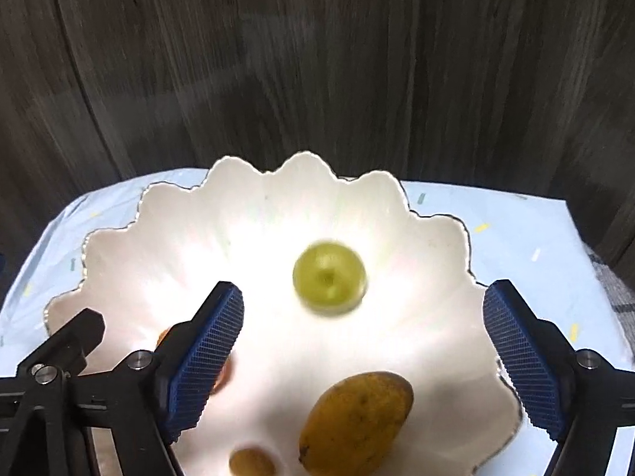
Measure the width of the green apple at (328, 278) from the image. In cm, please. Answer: 4.8 centimeters
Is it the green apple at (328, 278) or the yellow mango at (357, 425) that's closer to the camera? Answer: The yellow mango
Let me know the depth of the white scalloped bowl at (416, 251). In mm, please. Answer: 236 millimeters
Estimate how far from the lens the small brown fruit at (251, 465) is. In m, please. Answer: 0.154 meters
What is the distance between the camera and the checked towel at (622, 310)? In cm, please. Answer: 23.2 centimeters
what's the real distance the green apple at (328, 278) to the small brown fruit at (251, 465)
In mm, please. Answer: 131 millimeters
